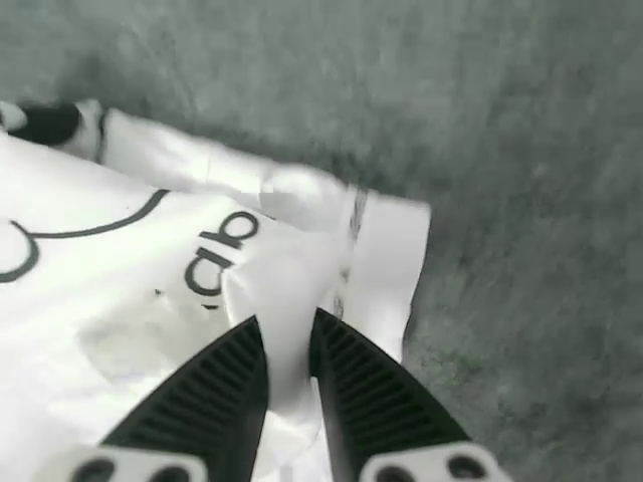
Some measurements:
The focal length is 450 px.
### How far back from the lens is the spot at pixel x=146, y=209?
14.8 cm

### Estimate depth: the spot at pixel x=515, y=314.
17.1 cm

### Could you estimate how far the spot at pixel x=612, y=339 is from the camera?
17.2 cm

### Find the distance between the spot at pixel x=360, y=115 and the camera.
16.1 cm

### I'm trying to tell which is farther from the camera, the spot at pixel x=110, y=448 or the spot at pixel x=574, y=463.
the spot at pixel x=574, y=463

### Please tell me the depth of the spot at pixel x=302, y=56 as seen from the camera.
15.8 cm

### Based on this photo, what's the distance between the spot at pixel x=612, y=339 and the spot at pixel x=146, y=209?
17.5 cm

